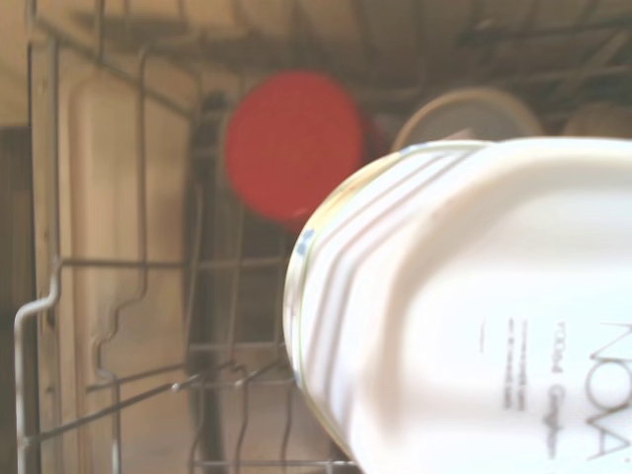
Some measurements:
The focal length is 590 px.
<question>how far between the surface at (76,400) and the surface at (265,171)
Answer in a sentence.</question>
<answer>I get 28.3 cm.</answer>
<question>Pick the farther one: the surface at (274,292) or the surface at (265,171). Answer in a sentence.</question>
<answer>I think the surface at (274,292).</answer>
<question>Seen from the camera, which is farther off, the surface at (213,262) or the surface at (319,161)? Answer in a sentence.</question>
<answer>That would be the surface at (213,262).</answer>
<question>Estimate the camera's range to the surface at (76,400). Answer in a sentence.</question>
<answer>That's 47.8 cm.</answer>
<question>What's the camera depth reading for the surface at (305,445)? Tell me briefly.</question>
<answer>46.5 cm, roughly.</answer>
<question>What depth would a depth sensor at the camera report for the surface at (110,229)? Tell me briefly.</question>
<answer>Around 47.7 cm.</answer>
